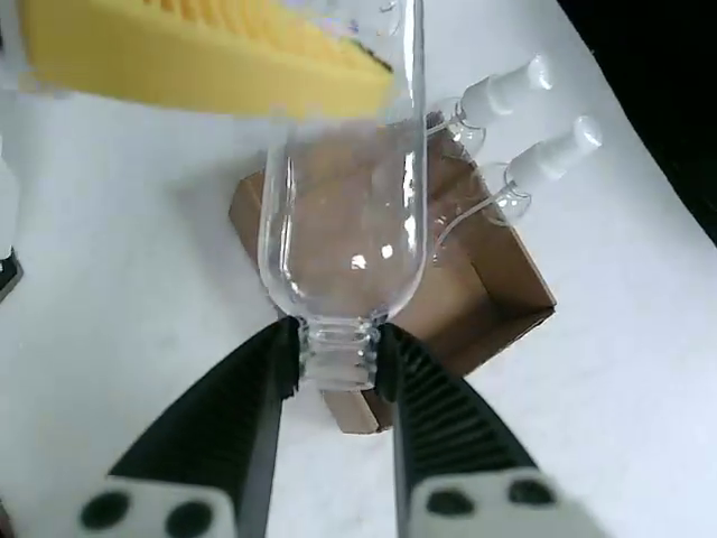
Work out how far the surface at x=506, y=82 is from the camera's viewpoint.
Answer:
~24.2 cm
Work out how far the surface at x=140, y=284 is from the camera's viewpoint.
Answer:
~29.4 cm
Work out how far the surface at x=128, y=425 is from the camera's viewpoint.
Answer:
~27.2 cm
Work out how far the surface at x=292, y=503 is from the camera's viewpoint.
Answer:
~28.7 cm
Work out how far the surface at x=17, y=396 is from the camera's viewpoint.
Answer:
~25.6 cm
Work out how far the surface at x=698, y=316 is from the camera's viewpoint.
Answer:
~43.3 cm
